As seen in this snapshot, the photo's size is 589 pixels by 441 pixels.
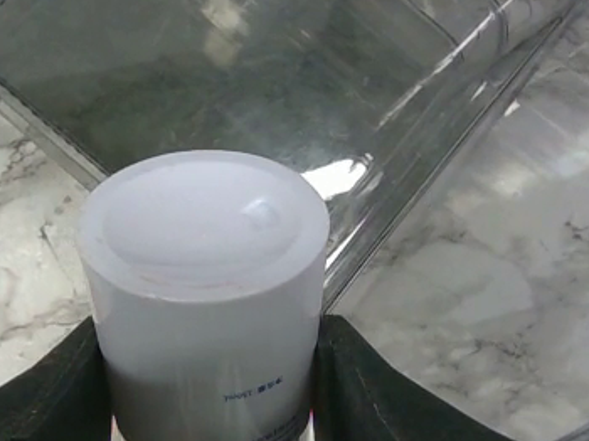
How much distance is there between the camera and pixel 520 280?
0.404 metres

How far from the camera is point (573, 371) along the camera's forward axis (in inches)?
15.85

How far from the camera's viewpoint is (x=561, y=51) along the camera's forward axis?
0.421m

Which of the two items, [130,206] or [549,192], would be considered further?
[549,192]

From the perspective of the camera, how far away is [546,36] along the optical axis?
0.421m

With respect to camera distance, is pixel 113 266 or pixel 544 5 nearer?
pixel 113 266

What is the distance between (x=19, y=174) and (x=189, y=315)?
306mm

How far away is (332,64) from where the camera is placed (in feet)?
1.314

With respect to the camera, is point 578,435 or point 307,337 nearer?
point 307,337

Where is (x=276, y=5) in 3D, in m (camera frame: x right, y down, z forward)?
(-0.011, -0.128, 0.400)

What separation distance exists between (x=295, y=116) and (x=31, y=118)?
15.4 centimetres

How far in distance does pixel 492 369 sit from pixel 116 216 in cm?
33.3

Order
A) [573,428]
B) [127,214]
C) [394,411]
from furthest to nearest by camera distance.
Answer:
[573,428] > [127,214] > [394,411]

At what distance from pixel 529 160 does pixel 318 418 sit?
31.4 cm

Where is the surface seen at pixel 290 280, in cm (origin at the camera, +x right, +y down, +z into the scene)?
(-0.1, 0.9, 10.4)

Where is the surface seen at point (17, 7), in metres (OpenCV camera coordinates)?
(-0.162, -0.125, 0.379)

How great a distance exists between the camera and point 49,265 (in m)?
0.368

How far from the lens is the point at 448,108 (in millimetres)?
408

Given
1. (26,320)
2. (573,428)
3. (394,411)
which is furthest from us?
(573,428)

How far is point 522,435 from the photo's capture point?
395 mm

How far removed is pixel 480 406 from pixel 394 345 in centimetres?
6.3

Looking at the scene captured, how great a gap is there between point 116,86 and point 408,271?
0.203m

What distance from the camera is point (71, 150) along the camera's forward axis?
375 millimetres
